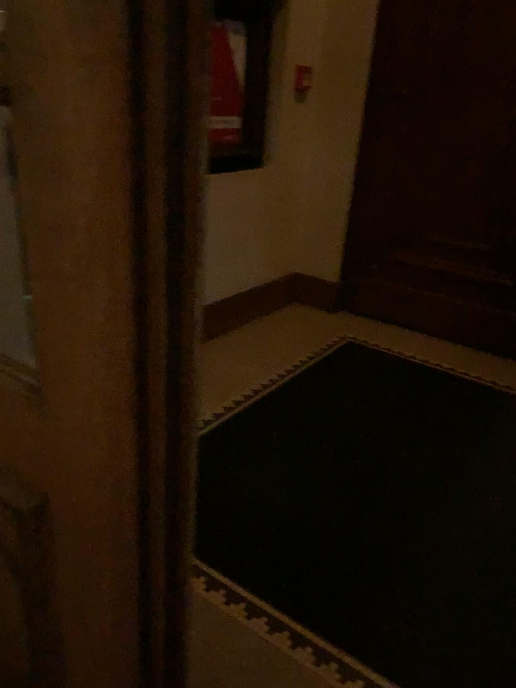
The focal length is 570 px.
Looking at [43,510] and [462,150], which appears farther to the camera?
[462,150]

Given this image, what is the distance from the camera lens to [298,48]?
3480 millimetres

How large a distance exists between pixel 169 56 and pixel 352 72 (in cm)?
347

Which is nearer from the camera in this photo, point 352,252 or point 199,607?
point 199,607

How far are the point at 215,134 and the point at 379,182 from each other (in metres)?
1.17

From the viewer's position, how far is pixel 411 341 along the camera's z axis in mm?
3684

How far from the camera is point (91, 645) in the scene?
0.81 meters

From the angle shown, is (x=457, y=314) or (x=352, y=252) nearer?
(x=457, y=314)

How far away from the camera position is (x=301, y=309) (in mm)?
4043

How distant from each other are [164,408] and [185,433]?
0.13 ft

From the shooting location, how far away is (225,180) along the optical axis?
128 inches

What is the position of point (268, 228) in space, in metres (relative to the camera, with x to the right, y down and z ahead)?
(0.08, -0.71, 3.76)

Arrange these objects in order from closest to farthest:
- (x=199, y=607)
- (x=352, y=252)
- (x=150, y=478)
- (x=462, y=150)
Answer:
(x=150, y=478) < (x=199, y=607) < (x=462, y=150) < (x=352, y=252)

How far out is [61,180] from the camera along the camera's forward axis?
0.55 m

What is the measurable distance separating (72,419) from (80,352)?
0.33 feet

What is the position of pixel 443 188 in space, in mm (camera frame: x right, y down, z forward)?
(1146, -912, 3490)

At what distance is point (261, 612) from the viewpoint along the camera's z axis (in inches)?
65.8

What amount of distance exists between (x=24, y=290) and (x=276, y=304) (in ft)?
6.61

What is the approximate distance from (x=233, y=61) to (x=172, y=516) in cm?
302

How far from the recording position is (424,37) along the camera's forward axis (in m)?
3.31

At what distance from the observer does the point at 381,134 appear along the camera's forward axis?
3.61 metres

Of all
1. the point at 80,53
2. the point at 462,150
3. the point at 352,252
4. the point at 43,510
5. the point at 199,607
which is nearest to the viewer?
the point at 80,53

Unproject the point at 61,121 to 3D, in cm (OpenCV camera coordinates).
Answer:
(-18, -20, 52)
